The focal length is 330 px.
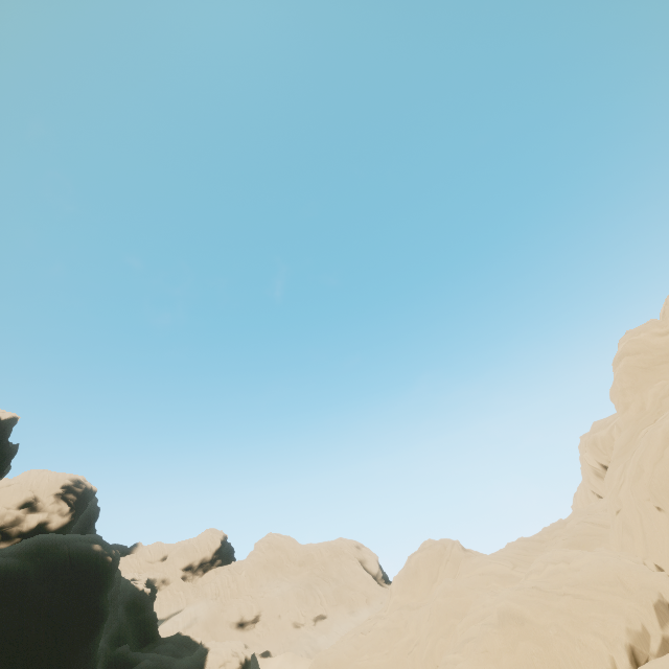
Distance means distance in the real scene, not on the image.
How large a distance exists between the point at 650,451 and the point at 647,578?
20.1ft

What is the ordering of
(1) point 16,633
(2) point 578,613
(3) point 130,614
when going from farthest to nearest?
(3) point 130,614
(1) point 16,633
(2) point 578,613

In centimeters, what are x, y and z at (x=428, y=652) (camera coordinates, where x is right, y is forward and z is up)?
(511, 1827, -1738)

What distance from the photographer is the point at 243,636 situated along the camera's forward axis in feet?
229

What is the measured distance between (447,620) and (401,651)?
6.08m

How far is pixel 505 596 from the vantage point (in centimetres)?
1344

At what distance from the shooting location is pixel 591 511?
84.4ft

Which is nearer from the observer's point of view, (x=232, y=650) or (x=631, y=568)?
(x=631, y=568)

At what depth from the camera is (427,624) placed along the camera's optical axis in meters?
20.0

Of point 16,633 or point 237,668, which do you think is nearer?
point 16,633

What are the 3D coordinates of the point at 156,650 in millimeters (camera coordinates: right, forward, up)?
(-24842, 46625, -44075)

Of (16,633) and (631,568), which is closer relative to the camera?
(631,568)

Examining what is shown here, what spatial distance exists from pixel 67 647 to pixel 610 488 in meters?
46.8

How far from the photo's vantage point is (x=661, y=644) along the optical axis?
1053cm

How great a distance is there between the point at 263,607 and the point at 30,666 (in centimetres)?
5601

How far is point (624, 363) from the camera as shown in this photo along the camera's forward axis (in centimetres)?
2342

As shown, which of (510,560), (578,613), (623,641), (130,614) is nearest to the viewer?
(623,641)

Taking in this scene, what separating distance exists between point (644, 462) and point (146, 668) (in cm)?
5268

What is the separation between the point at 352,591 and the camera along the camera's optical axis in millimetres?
70875

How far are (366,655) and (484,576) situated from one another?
37.0 feet

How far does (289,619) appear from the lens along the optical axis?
225ft

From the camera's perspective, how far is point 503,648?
12.1m

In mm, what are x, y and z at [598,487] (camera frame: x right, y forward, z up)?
(23265, 29484, -13498)
